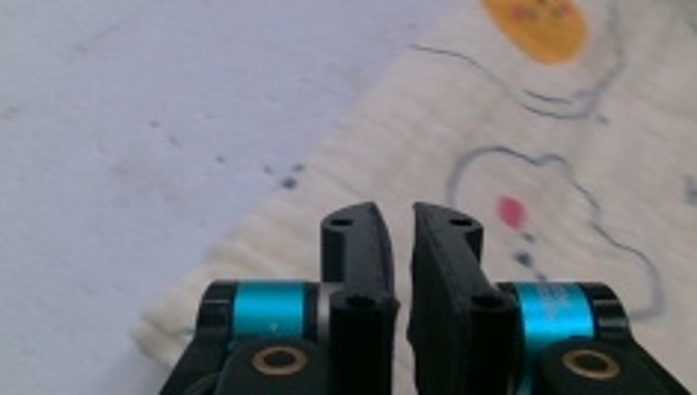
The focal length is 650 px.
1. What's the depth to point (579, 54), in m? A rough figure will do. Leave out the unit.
0.21
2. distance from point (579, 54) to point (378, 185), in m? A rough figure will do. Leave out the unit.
0.09
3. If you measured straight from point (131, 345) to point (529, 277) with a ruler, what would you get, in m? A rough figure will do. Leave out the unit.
0.10
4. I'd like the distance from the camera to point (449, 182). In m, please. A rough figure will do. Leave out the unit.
0.18
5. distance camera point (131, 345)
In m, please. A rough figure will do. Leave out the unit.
0.15
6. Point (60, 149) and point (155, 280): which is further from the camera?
point (60, 149)
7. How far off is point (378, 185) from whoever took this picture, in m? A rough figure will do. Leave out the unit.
0.17
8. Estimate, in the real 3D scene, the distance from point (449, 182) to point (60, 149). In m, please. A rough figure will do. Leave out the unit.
0.11
